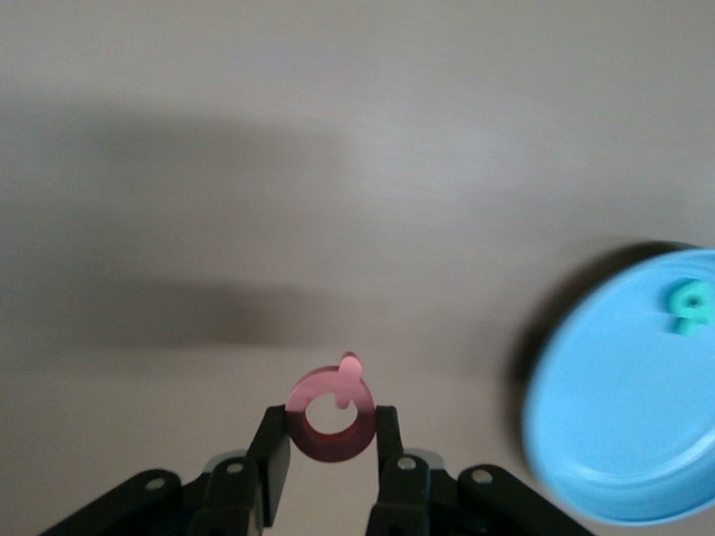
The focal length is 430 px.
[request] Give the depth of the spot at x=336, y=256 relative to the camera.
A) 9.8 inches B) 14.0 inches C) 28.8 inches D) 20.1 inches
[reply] A) 9.8 inches
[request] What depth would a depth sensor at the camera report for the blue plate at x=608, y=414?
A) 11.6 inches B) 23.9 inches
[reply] A) 11.6 inches
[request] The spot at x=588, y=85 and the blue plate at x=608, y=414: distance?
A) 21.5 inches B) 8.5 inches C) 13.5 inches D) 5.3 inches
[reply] B) 8.5 inches
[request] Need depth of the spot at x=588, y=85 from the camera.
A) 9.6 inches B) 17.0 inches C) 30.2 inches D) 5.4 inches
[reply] A) 9.6 inches
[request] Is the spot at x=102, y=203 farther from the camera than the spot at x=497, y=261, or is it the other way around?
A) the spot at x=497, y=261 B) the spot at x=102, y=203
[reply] A) the spot at x=497, y=261
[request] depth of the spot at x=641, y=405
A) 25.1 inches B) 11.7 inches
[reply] B) 11.7 inches
